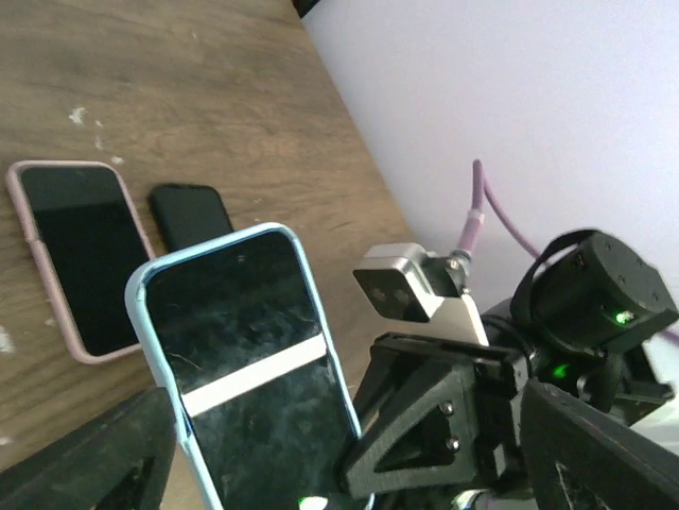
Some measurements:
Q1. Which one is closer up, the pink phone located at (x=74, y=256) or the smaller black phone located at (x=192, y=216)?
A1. pink phone

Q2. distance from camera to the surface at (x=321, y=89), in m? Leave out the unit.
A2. 0.714

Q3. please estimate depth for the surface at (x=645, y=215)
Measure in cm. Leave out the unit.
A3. 61.9

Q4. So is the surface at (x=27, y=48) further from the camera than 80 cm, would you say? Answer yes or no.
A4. no

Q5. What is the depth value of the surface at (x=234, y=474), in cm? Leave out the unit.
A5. 16.0

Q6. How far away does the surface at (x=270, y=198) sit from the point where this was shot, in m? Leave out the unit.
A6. 0.495

